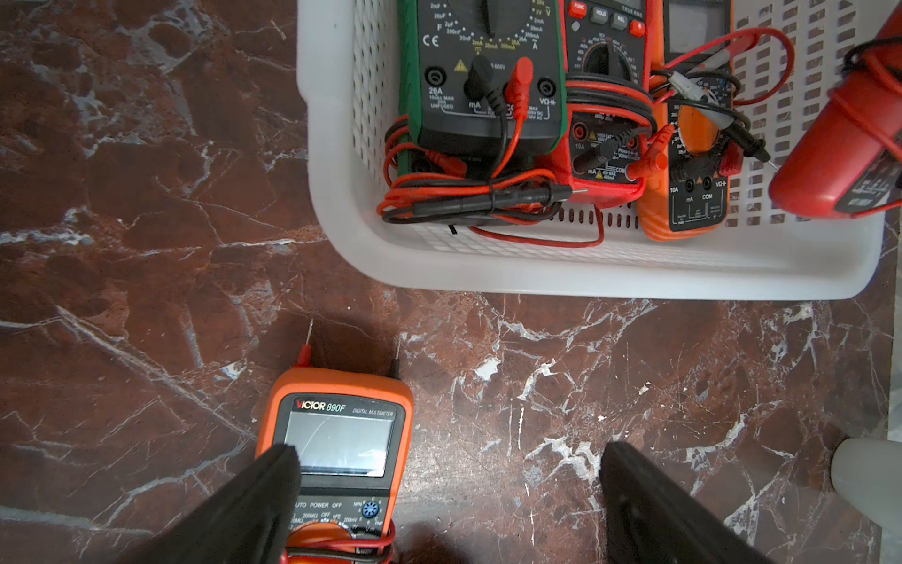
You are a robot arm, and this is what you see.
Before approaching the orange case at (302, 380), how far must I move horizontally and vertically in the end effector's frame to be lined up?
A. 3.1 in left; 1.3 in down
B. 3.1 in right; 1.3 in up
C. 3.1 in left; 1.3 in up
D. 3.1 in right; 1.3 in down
A
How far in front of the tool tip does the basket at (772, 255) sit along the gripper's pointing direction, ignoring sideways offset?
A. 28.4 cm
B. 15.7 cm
B
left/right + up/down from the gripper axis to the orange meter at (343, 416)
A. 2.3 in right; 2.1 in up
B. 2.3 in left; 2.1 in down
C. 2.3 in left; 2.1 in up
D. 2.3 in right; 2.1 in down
B
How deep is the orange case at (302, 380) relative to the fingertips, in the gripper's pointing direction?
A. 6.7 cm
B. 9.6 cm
A
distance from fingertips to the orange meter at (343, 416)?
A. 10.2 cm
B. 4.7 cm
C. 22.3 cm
A
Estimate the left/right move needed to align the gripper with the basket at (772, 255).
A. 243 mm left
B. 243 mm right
B
